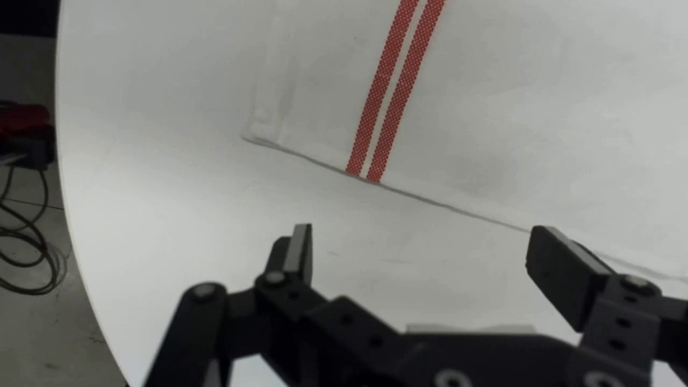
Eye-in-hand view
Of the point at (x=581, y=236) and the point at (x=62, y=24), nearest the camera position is the point at (x=62, y=24).
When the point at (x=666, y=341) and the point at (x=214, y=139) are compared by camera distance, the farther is the point at (x=214, y=139).
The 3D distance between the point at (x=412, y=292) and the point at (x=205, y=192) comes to 168 mm.
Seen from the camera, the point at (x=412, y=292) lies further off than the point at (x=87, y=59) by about 67 mm.
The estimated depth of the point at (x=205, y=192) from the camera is 266 mm.
